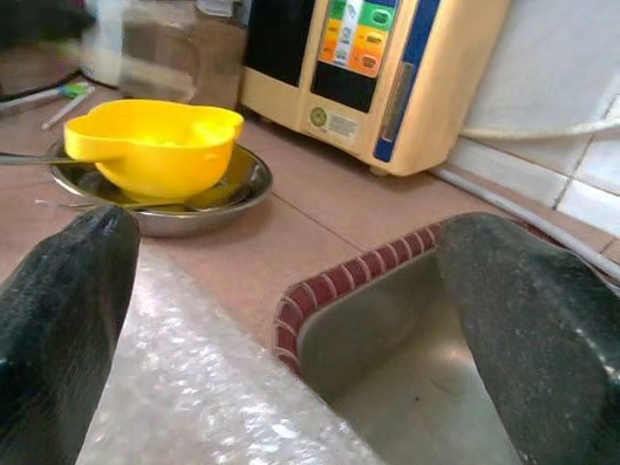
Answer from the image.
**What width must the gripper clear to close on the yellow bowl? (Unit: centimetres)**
10.9 cm

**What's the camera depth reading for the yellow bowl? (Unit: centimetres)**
30.1 cm

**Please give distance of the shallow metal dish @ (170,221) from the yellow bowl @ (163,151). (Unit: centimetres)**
4.5 cm

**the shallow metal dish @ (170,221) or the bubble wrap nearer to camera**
the bubble wrap

